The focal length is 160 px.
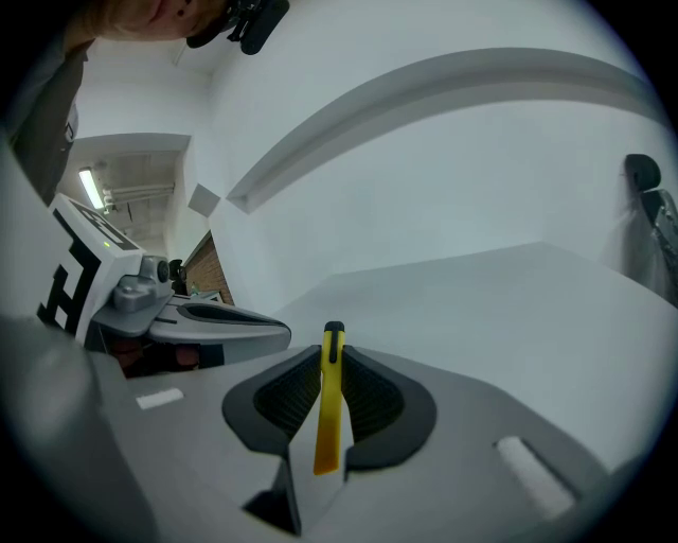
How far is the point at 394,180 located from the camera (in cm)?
60.0

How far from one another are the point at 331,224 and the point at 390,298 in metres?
0.53

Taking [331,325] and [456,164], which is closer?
[331,325]

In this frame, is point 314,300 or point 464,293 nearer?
point 464,293

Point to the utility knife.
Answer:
[331, 403]

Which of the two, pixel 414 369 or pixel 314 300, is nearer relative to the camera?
pixel 414 369

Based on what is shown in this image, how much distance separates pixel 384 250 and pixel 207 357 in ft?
2.34

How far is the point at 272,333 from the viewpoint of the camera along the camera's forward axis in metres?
0.11

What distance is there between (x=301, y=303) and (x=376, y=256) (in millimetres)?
400

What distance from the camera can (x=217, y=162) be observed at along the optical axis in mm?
937

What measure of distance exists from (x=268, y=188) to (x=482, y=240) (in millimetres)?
1206

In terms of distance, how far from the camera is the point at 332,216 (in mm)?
795

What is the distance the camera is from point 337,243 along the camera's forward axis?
823 millimetres

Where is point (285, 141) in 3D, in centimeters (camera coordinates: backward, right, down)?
(-65.1, -25.8, -62.1)

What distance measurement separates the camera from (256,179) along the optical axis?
93.3 cm

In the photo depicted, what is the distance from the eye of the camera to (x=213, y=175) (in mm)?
918

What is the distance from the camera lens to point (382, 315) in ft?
1.17

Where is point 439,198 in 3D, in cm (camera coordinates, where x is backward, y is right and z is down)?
(-53.5, 39.5, -26.6)
